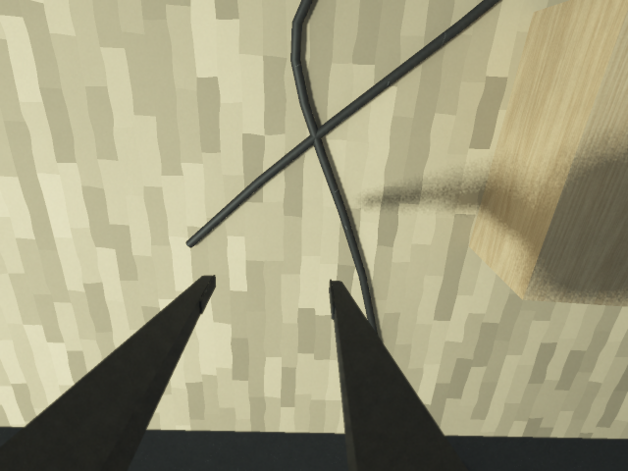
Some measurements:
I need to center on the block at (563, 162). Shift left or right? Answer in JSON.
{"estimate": "right"}
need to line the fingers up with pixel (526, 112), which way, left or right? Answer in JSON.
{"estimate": "right"}
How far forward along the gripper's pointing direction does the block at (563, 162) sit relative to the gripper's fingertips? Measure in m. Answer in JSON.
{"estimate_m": 0.027}
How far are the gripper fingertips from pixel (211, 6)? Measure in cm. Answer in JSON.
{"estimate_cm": 13.0}
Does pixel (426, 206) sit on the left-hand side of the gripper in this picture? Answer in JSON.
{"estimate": false}
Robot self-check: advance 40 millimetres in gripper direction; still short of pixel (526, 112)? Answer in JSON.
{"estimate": true}
